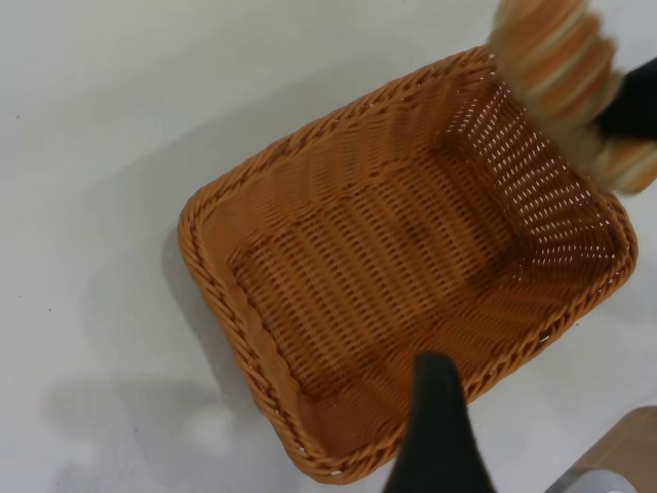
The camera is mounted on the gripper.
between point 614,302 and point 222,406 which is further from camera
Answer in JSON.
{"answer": "point 614,302"}

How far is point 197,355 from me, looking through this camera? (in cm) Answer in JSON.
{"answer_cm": 44.8}

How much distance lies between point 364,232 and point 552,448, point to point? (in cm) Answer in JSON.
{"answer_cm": 23.0}

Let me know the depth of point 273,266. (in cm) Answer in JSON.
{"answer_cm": 46.4}

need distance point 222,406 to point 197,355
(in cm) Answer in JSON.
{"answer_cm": 4.0}

